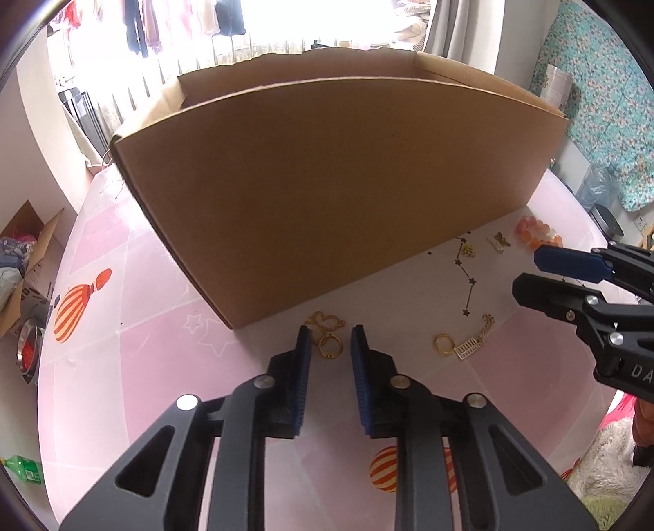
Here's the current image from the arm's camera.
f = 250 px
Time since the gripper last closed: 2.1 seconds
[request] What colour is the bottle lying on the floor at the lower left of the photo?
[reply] Green
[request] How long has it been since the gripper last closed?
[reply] It has been 2.1 seconds since the gripper last closed.
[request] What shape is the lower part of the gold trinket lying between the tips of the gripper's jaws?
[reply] A round ring
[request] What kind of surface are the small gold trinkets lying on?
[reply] They are lying on a table with a pale pink and white patterned covering.
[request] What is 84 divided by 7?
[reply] 84 divided by 7 is 12.
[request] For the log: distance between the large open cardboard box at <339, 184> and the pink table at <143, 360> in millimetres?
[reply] 166 mm
